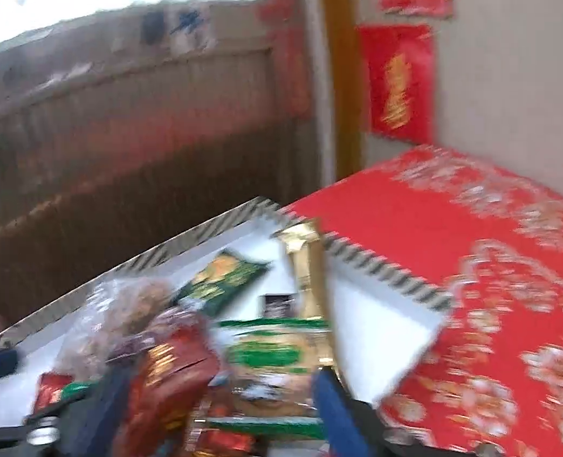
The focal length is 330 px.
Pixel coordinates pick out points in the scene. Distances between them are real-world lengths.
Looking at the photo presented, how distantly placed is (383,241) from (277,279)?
0.126 metres

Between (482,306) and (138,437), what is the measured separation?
0.279 meters

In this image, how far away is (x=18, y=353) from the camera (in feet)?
0.508

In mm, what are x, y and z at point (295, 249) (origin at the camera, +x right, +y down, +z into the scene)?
(11, 15, 250)

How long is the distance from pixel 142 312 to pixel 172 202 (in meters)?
0.348

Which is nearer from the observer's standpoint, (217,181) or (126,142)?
(126,142)

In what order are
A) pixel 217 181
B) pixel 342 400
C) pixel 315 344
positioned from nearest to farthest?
pixel 342 400, pixel 315 344, pixel 217 181

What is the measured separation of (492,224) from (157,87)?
0.502 metres

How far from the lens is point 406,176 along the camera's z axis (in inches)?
19.16

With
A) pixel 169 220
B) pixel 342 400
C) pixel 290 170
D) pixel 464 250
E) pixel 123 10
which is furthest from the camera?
pixel 290 170

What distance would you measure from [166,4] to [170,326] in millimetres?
474

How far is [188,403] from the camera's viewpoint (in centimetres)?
13.8

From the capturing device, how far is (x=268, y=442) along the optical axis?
0.156 meters

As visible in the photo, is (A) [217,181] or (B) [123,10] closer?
(B) [123,10]

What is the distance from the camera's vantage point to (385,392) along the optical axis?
0.154 meters

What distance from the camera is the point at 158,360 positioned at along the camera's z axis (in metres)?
0.150

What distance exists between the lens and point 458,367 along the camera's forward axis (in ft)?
0.658

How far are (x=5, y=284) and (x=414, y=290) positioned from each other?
516mm

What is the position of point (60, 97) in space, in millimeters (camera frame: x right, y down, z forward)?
(-282, -192, 350)

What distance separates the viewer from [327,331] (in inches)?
7.58

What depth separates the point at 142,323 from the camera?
0.212 m

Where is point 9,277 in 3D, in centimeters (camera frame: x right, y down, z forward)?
(-39.2, 5.7, 36.0)

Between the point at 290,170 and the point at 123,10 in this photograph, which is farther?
the point at 290,170
